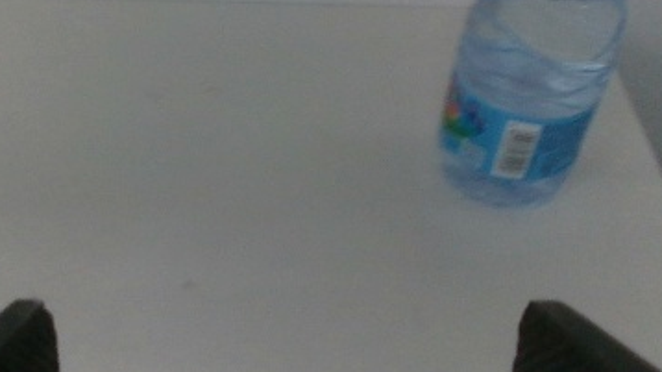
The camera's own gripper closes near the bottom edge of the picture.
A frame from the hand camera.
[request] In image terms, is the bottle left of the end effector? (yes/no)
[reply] no
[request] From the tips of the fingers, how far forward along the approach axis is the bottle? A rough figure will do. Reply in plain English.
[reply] I'd say 232 mm.
